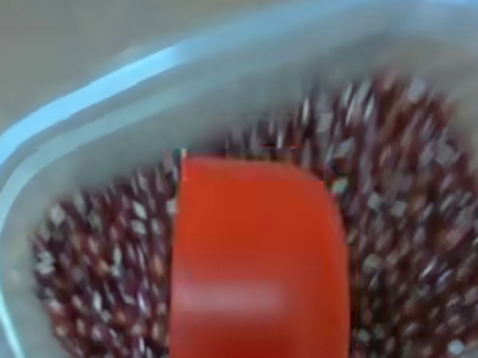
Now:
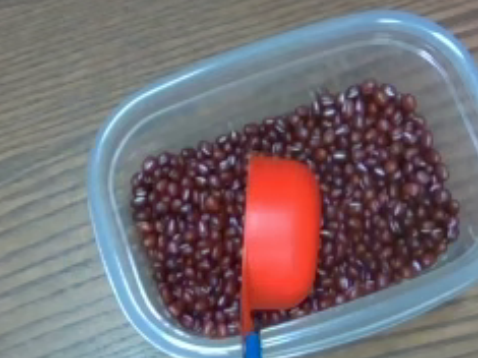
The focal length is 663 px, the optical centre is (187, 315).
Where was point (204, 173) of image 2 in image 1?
[142, 218]
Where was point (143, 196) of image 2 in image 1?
[50, 262]
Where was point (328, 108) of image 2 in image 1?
[325, 113]
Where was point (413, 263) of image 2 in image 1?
[451, 346]
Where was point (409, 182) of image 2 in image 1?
[445, 226]
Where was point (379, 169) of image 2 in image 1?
[399, 206]
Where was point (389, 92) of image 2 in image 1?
[416, 88]
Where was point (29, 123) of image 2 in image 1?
out of view
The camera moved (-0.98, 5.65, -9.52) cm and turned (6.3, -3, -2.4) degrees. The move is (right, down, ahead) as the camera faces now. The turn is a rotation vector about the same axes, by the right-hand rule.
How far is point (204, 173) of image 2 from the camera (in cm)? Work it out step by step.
Same point in image 1: (142, 218)
Lens distortion: small
Corrected for the turn = (142, 218) rotated by (-6.3, 3, 2.4) degrees = (180, 291)
Parallax in y = 291 − 173 = 118 px
Pixels from centre = 291 − 315 = -24 px
Depth = (focal length × move down − pixels from centre × move ahead) / parallax = (663 × 5.65 − (-24) × (-9.52)) / 118 = (3745.95 − 228.48) / 118 = 3517.47 / 118 = 29.8 cm
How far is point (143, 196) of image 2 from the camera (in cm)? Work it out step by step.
Same point in image 1: (50, 262)
Lens distortion: small
Corrected for the turn = (50, 262) rotated by (-6.3, 3, 2.4) degrees = (87, 330)
Parallax in y = 330 − 196 = 134 px
Pixels from centre = 330 − 315 = 15 px
Depth = (focal length × move down − pixels from centre × move ahead) / parallax = (663 × 5.65 − 15 × (-9.52)) / 134 = (3745.95 − (-142.8)) / 134 = 3888.75 / 134 = 29.0 cm
